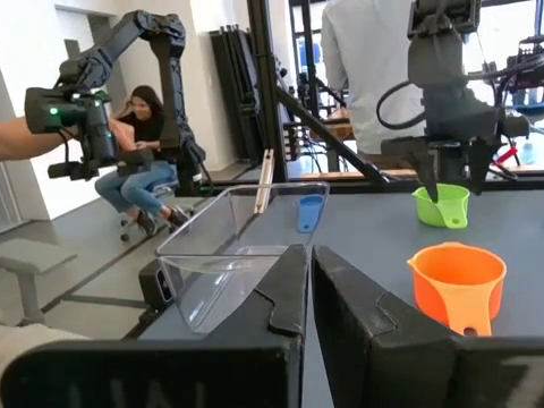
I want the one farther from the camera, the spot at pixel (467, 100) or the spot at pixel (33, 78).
The spot at pixel (33, 78), it's more distant.
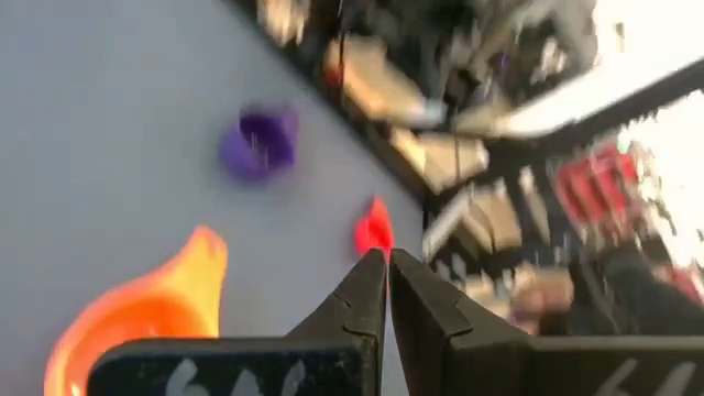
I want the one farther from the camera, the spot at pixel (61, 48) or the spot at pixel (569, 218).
The spot at pixel (569, 218), it's more distant.
